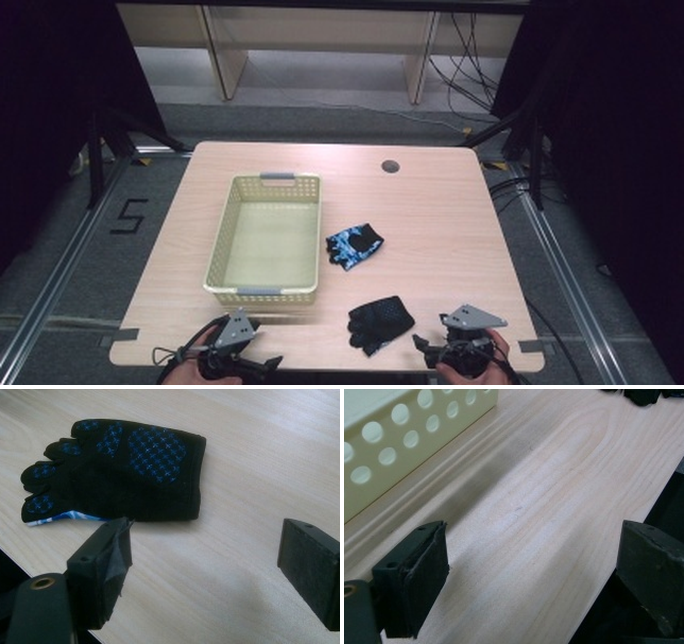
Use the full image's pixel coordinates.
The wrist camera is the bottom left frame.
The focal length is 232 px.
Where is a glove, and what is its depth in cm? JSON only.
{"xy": [119, 468], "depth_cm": 15.3}
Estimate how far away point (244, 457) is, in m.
0.171
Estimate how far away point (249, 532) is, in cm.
14.2
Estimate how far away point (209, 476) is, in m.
0.164
